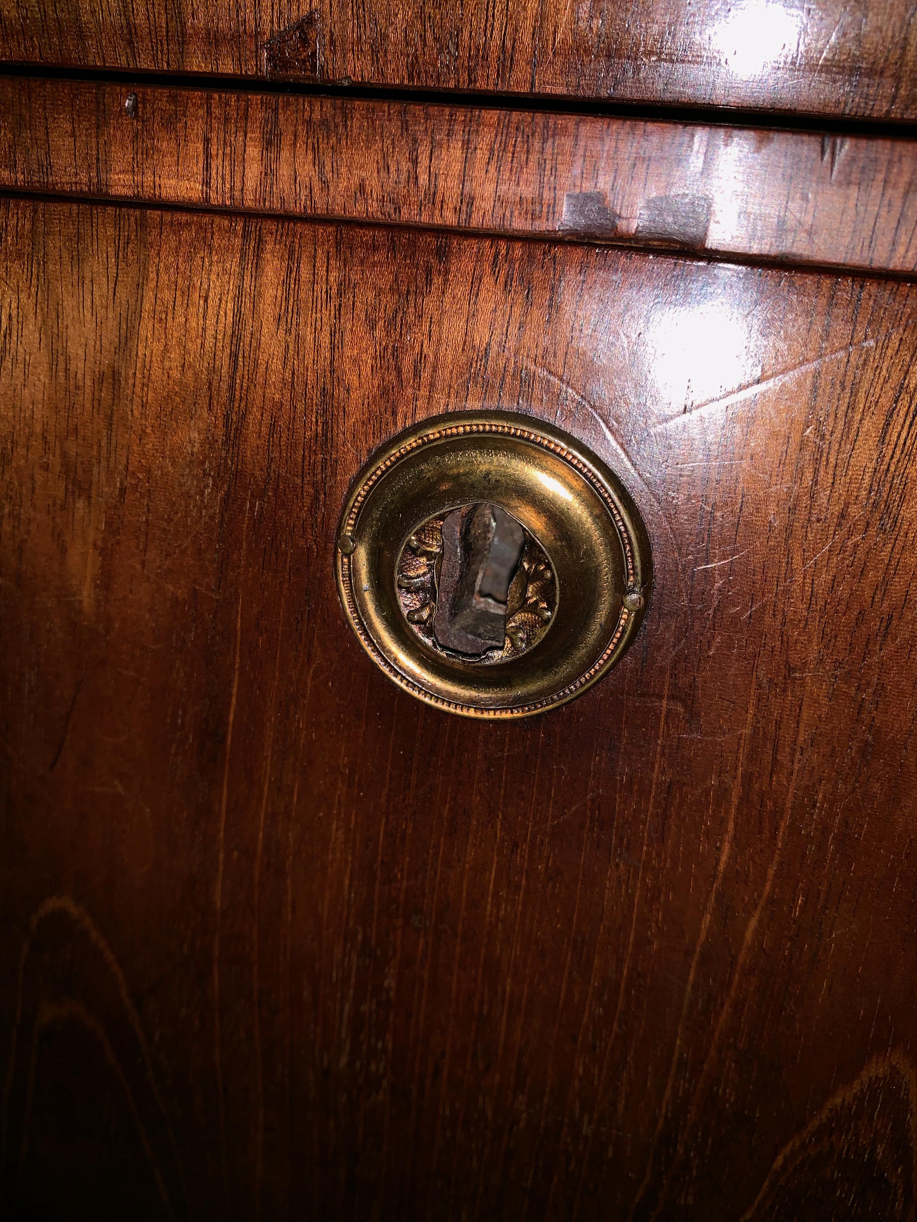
<question>I'd like to know the width of the aged brass hardware @ (493, 563).</question>
<answer>50mm</answer>
